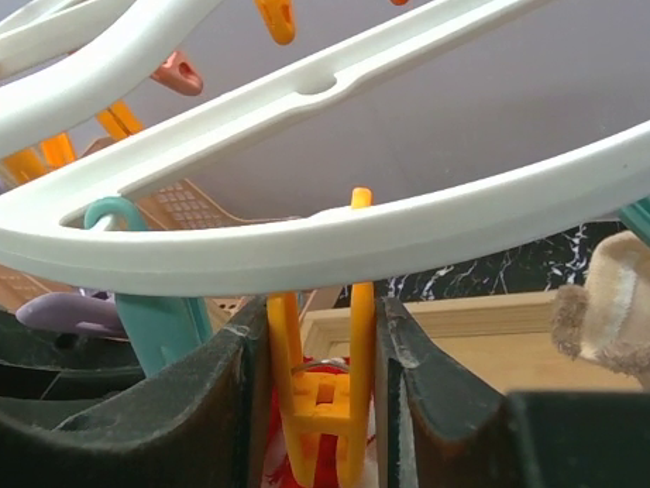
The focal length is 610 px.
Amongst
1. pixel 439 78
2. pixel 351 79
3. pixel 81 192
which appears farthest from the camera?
pixel 439 78

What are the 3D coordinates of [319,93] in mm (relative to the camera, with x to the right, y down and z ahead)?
(-1, -42, 171)

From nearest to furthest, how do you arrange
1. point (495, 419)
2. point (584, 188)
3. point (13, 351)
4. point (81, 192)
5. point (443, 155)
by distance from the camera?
point (495, 419) → point (584, 188) → point (81, 192) → point (13, 351) → point (443, 155)

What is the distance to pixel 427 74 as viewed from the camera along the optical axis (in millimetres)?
664

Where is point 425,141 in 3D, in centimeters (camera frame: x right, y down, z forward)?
(12.2, -12.4, 73.3)

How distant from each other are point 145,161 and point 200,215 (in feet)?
2.555

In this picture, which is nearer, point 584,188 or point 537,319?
point 584,188

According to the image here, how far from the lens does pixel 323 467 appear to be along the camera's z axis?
15.2 centimetres

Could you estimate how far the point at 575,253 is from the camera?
2.215ft

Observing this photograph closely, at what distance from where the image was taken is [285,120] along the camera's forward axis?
0.166 meters

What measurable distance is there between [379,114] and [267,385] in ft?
2.109

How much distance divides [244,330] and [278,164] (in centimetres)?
78.7

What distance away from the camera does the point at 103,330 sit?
0.211m

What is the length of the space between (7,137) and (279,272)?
4.30 inches

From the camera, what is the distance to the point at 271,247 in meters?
0.123

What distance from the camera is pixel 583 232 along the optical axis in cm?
69.1

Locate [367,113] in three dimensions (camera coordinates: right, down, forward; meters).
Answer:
(0.053, -0.159, 0.744)

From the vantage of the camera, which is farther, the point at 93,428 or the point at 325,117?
the point at 325,117

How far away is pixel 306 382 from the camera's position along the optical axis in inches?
5.51

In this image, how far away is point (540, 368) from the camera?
0.589 m

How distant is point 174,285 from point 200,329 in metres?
0.028

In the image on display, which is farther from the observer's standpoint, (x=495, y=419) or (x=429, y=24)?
(x=429, y=24)

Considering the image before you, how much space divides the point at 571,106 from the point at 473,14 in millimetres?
479
